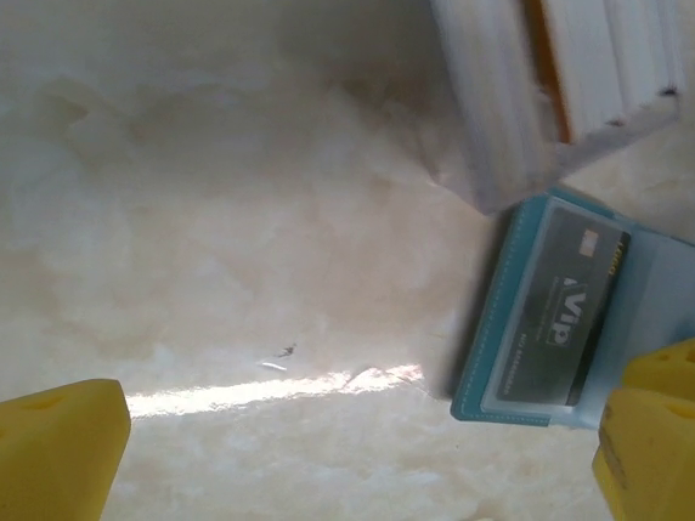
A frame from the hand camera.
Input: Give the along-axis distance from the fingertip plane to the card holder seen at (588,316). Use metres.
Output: 0.109m
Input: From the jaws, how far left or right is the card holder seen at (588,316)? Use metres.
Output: right 0.102m
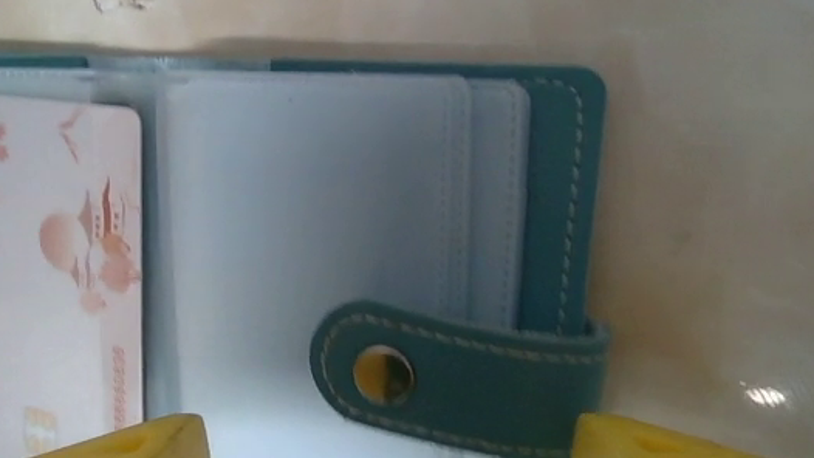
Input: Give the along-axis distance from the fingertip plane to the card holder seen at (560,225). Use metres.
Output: 0.021m
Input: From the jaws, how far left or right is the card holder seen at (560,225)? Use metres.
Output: right 0.028m
